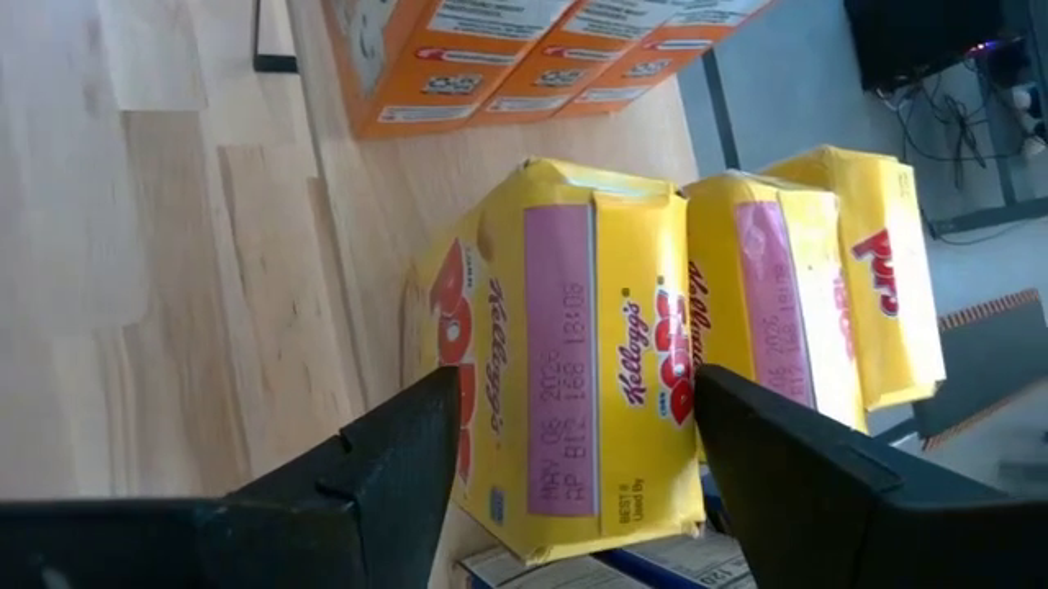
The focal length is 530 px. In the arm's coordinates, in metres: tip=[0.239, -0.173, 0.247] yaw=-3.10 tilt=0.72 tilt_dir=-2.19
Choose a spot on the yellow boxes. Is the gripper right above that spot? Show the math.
Yellow boxes: pixel (575, 368)
Going straight down, the gripper lands at: (585, 385)
Error right in the picture ≈ -0.010 m
Error up in the picture ≈ 0.002 m
Picture right, in the arm's axes = (cos(yaw), sin(yaw)) = (cos(-3.10), sin(-3.10)) = (-0.999, -0.042)
Picture up, in the arm's axes = (-sin(yaw), cos(yaw)) = (0.042, -0.999)
Move = error right * picture right + error up * picture up = -0.010 * (-0.999, -0.042) + 0.002 * (0.042, -0.999) = (0.010, -0.002) m
New position = tip + move = (0.239, -0.173) + (0.010, -0.002) = (0.249, -0.175) m
Length of the move = sqrt(0.010^2 + (-0.002)^2) = 0.010 m
Lined up (within 0.02 m)? 0.010 < 0.02, so yes
